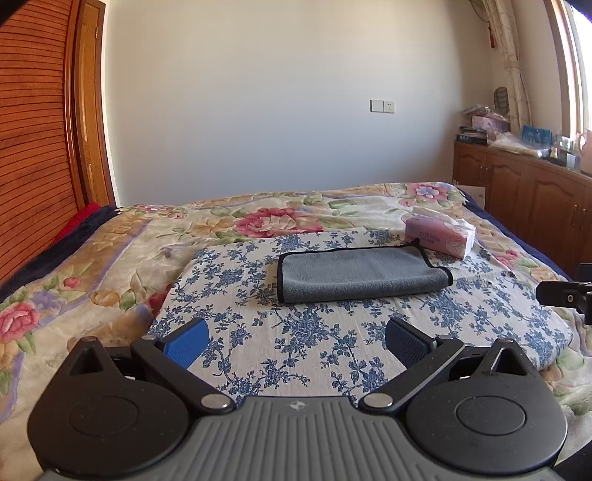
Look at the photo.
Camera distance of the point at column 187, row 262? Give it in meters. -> 0.627 m
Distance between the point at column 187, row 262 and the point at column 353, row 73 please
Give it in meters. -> 1.602 m
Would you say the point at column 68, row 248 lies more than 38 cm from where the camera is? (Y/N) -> Y
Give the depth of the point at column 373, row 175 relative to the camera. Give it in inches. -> 70.8 in
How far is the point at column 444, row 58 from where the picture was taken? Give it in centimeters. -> 139.7 cm
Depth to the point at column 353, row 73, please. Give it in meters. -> 1.482 m
